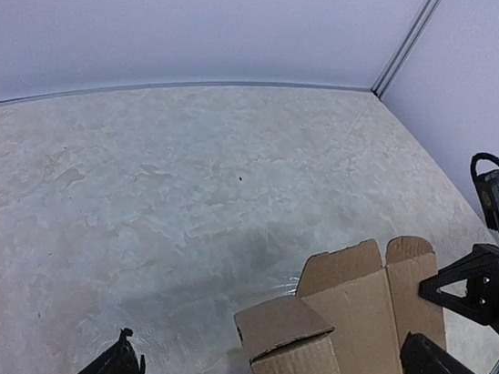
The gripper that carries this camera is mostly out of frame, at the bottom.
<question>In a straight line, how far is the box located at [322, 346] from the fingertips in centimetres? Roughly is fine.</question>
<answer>8</answer>
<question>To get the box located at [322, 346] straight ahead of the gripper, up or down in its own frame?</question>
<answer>down</answer>
